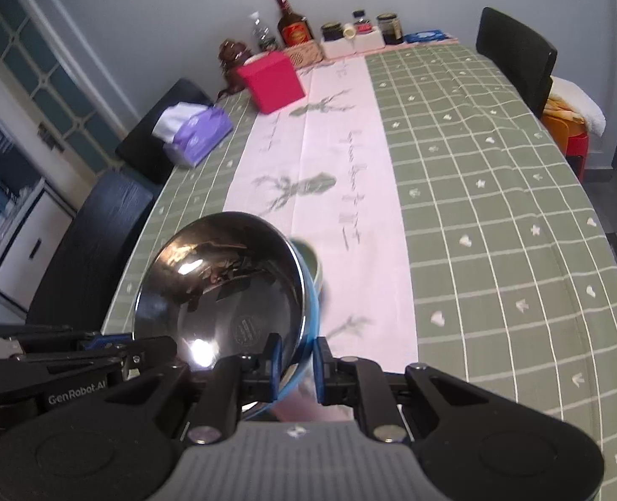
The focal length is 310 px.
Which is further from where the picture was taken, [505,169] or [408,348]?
[505,169]

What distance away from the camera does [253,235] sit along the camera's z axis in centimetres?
18.6

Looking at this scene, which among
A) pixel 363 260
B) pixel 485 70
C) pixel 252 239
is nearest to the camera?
pixel 252 239

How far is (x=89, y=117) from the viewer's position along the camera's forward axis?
1299 millimetres

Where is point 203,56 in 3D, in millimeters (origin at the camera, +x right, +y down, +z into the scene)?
(-371, -715, 955)

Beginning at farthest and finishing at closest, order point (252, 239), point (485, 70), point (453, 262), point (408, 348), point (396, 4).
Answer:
point (396, 4) → point (485, 70) → point (453, 262) → point (408, 348) → point (252, 239)

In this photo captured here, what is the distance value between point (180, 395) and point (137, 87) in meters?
1.404

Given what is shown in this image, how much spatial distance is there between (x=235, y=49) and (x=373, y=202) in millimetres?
779

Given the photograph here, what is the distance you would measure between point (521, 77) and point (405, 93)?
276 millimetres

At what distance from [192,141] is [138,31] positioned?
70.7cm

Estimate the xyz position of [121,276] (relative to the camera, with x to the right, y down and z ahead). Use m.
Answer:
(-0.386, 0.049, 0.576)

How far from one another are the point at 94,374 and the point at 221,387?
0.328 ft

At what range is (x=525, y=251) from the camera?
0.323 meters

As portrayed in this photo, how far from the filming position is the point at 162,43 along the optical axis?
0.909m

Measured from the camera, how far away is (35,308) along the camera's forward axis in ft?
1.338

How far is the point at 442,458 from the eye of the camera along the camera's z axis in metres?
0.045

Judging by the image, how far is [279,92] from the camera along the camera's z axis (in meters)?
0.717

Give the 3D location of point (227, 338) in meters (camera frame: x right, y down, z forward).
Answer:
(-0.052, 0.056, 0.193)

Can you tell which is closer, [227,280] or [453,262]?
[227,280]

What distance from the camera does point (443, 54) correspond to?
27.62 inches

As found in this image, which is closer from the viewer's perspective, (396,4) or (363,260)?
(363,260)

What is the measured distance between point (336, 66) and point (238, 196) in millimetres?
563

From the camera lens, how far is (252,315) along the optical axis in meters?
0.194
